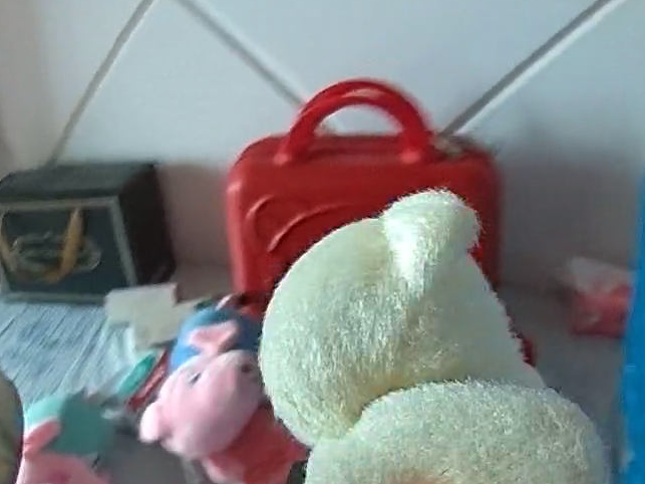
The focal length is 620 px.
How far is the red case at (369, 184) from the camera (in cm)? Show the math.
True size ~ 28.1 cm
Edges: (226, 192), (496, 178)
Apparent size = sqrt((496 - 226)**2 + (192 - 178)**2) = 270 px
Depth = focal length * true size / apparent size = 620 * 28.1 / 270 = 64.5 cm
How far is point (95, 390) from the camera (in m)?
0.675
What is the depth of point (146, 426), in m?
0.492
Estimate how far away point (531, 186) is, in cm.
77.7
